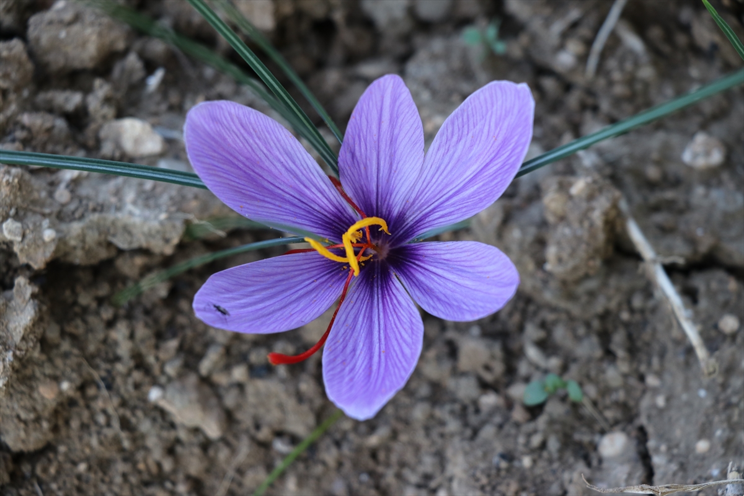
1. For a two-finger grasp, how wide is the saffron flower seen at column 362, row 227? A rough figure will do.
7 cm
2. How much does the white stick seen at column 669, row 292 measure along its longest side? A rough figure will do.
4 cm
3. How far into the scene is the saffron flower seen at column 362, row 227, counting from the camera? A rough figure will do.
15 cm
